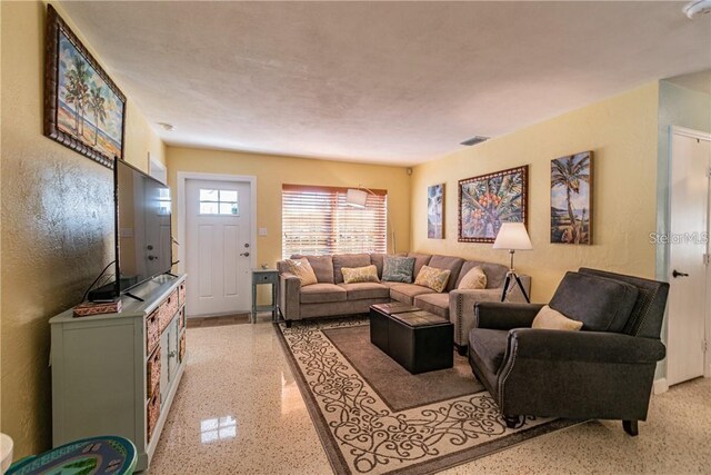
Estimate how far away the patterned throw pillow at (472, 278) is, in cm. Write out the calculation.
Endpoints: (458, 284), (487, 284)
Actual size ≈ 31.7 cm
Size in the image = 487 - 458 = 29 px
Focal length ≈ 310 px
Depth = focal length * actual size / size in the image = 310 * 31.7 / 29 = 338.9 cm
